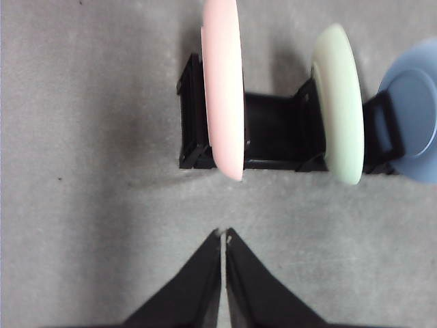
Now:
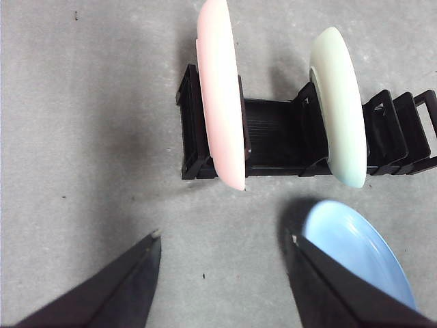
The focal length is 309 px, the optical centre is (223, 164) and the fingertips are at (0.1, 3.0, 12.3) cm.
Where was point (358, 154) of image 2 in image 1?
[355, 153]
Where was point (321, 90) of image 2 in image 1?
[322, 88]
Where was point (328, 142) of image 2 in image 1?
[326, 139]
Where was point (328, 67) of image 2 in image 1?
[330, 66]
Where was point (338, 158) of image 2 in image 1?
[335, 156]
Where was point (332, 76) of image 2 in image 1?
[333, 75]
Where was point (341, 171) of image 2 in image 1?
[337, 168]
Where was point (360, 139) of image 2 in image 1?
[358, 139]
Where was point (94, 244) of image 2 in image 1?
[89, 227]
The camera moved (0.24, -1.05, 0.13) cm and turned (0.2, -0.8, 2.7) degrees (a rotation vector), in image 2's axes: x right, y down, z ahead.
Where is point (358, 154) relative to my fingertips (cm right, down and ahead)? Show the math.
Match in image 1: (355, 153)
Lens distortion: small
With the camera's turn undone = (355, 153) rotated by (-0.2, 0.8, -2.7) degrees = (359, 148)
Parallax in y = 148 − 154 = -6 px, too small to triangulate
Depth by eye ≈ 31.6 cm
Right of the camera ≈ 13.6 cm
Down from the camera ≈ -1.0 cm
Offset = (right, down, depth) − fingertips = (13.6, -1.0, 31.6) − (0.1, 3.0, 12.3) = (13.5, -4.0, 19.3) cm
Would closing now pinch that exact spot? no
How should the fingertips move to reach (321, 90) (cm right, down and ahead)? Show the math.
Match in image 1: (322, 88)
Lens distortion: small
With the camera's turn undone = (322, 88) rotated by (-0.2, 0.8, -2.7) degrees = (323, 84)
Parallax in y = 84 − 90 = -6 px, too small to triangulate
Depth by eye ≈ 34.1 cm
Right of the camera = (x − centre x) × depth ÷ focal length = (321 − 223) × 34.1 ÷ 309 = 10.8 cm
Down from the camera = (y − centre y) × depth ÷ focal length = (90 − 164) × 34.1 ÷ 309 = -8.2 cm
Offset = (right, down, depth) − fingertips = (10.8, -8.2, 34.1) − (0.1, 3.0, 12.3) = (10.7, -11.2, 21.8) cm
Would closing now pinch that exact spot? no
